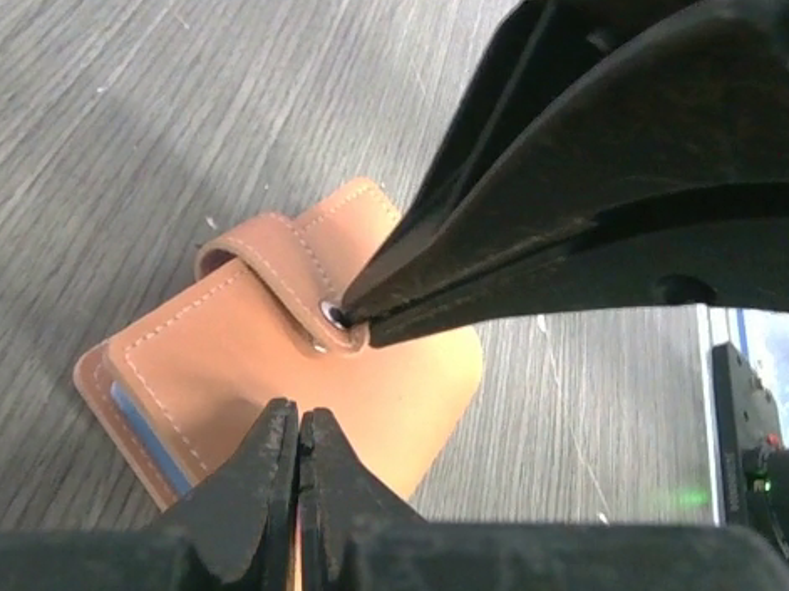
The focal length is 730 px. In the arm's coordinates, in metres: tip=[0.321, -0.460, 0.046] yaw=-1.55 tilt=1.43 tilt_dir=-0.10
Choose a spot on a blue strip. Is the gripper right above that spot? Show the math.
Blue strip: at (138, 422)
Where the gripper would land: (295, 417)
Error right in the picture ≈ -0.027 m
Error up in the picture ≈ -0.003 m
Picture right, in the arm's axes = (cos(yaw), sin(yaw)) = (cos(-1.55), sin(-1.55)) = (0.021, -1.000)
Picture up, in the arm's axes = (-sin(yaw), cos(yaw)) = (1.000, 0.021)
Move = error right · picture right + error up · picture up = -0.027 · (0.021, -1.000) + (-0.003) · (1.000, 0.021) = (-0.004, 0.027) m
Target = tip + move = (0.321, -0.460) + (-0.004, 0.027) = (0.317, -0.433) m
Distance to move = √((-0.004)² + 0.027²) = 0.027 m
Lined up (within 0.02 m)? 0.027 ≥ 0.02, so no
